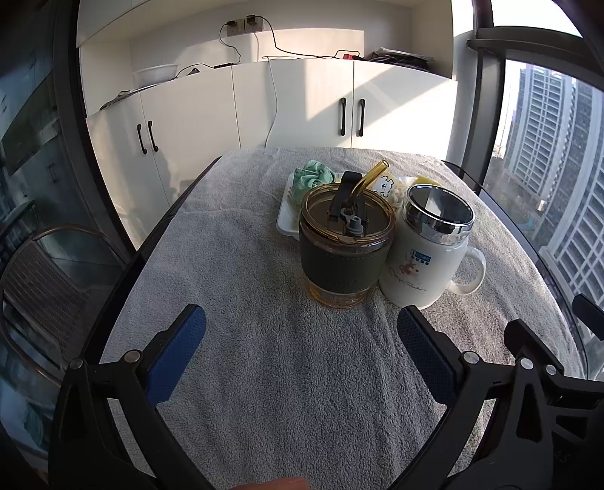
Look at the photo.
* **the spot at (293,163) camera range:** 56.4 cm
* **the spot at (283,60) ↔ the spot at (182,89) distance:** 36.0 cm
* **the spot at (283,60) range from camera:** 56.1 cm
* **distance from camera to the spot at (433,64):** 60.2 cm
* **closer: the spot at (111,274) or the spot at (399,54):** The spot at (399,54)
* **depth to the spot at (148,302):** 25.4 cm
